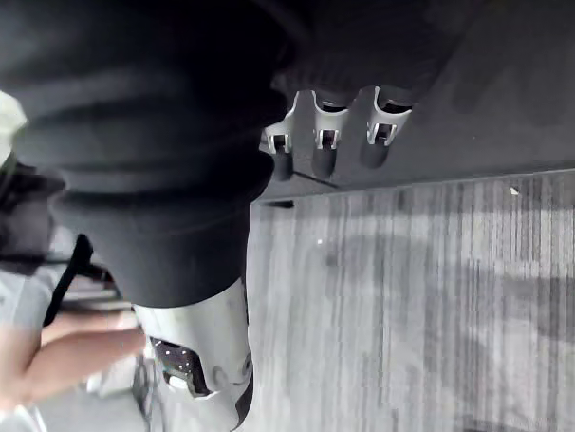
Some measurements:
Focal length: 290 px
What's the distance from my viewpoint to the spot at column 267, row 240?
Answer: I'd say 96.9 cm.
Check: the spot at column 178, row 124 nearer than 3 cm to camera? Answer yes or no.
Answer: No.
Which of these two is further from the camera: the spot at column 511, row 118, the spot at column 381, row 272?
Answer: It's the spot at column 381, row 272.
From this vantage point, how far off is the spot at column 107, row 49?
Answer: 3.9 cm, roughly.
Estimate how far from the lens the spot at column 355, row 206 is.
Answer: The camera is 77.1 cm from the spot at column 355, row 206.
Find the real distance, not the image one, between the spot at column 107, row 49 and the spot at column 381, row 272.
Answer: About 72.1 cm apart.
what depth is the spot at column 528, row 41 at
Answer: About 11.0 cm.
